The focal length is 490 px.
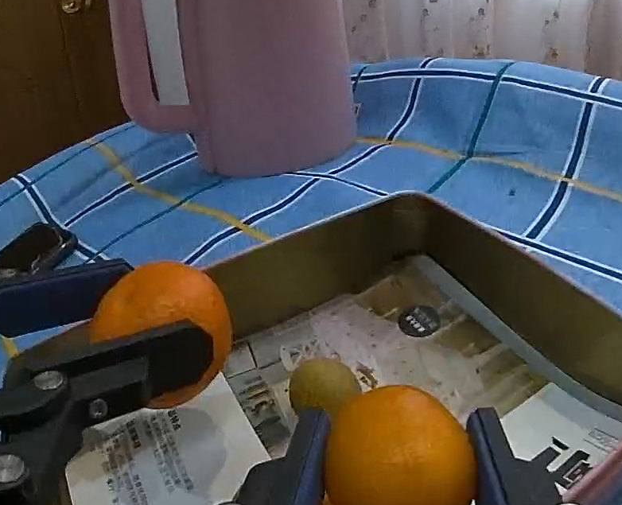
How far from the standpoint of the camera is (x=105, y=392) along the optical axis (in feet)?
0.330

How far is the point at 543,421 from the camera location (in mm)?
154

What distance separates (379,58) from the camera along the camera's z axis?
0.965 meters

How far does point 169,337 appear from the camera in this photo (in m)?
0.120

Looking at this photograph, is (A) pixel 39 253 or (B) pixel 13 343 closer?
(B) pixel 13 343

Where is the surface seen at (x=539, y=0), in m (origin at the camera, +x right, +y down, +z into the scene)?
(0.517, -0.625, 0.970)

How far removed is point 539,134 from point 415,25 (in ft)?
2.435

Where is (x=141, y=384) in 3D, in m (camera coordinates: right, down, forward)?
(-0.041, 0.030, 0.108)

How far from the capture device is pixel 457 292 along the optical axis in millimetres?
215

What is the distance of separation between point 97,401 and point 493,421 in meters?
0.091

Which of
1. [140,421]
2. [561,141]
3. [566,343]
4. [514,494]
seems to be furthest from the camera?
[561,141]

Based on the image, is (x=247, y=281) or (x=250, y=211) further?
(x=250, y=211)

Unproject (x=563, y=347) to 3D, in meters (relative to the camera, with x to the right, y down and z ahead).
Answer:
(0.095, 0.035, 0.164)

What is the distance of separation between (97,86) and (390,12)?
0.634 meters

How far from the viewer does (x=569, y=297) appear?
0.152 meters

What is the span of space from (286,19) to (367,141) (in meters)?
0.128

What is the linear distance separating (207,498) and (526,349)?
138mm

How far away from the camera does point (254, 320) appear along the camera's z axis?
8.46 inches

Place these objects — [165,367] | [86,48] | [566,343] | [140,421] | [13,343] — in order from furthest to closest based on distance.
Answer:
[86,48]
[13,343]
[140,421]
[566,343]
[165,367]

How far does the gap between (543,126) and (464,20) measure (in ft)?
2.616

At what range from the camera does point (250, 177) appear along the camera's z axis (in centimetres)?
37.9

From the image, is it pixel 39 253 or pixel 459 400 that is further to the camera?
pixel 39 253

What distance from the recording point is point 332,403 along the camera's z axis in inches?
6.35
